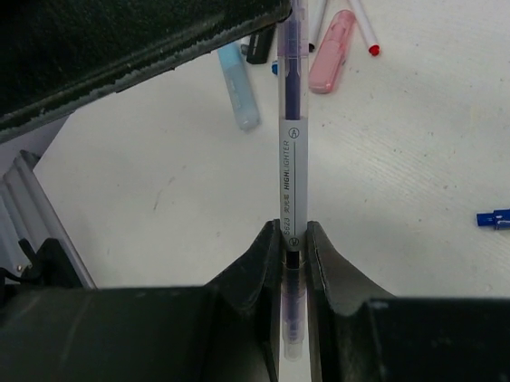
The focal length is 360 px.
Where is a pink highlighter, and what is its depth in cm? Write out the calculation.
Location: (331, 58)
Opposite edges: (320, 47), (345, 57)
Size in pixels = √((345 − 320)² + (57 − 47)²) = 27 px
Physical size ≈ 2.6 cm
Depth = focal length × physical size ÷ size in pixels = 360 × 2.6 ÷ 27 = 34.7 cm
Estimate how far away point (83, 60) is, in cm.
6.4
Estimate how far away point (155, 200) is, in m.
0.39
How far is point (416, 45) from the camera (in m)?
0.30
